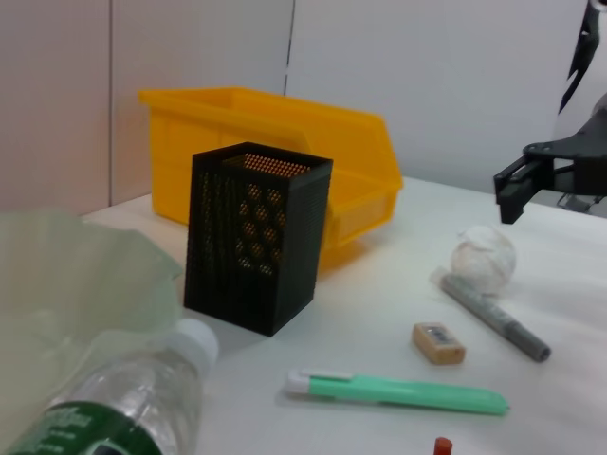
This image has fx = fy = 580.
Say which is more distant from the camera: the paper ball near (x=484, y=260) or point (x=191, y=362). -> paper ball near (x=484, y=260)
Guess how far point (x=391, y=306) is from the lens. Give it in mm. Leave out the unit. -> 445
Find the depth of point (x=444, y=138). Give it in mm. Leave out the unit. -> 856
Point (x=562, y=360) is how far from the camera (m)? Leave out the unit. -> 0.398
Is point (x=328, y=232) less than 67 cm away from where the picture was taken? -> yep
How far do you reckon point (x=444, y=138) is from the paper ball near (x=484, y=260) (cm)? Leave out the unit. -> 43.2
